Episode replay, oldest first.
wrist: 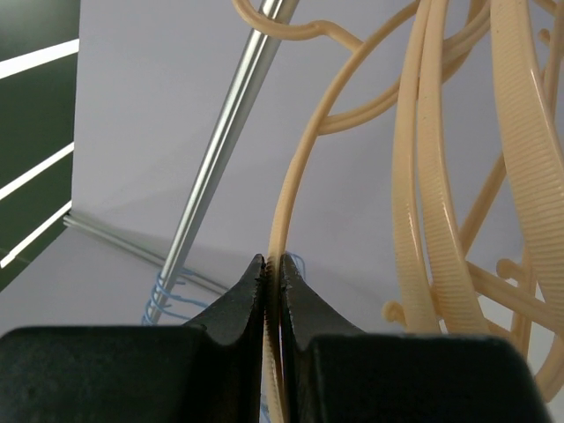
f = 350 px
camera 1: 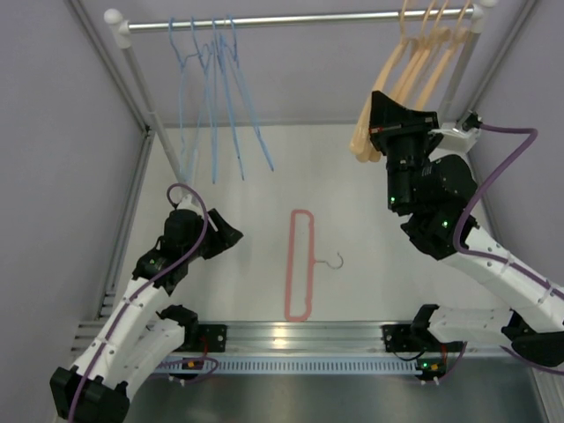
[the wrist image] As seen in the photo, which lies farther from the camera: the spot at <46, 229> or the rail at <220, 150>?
The spot at <46, 229>.

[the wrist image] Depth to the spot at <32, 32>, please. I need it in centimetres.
Approximately 163.8 centimetres.

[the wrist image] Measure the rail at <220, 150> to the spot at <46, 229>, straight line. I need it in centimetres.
Approximately 261.7 centimetres.

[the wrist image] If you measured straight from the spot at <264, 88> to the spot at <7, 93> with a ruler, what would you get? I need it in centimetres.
Approximately 170.9 centimetres.

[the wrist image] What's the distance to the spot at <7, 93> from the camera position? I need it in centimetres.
Approximately 164.4 centimetres.

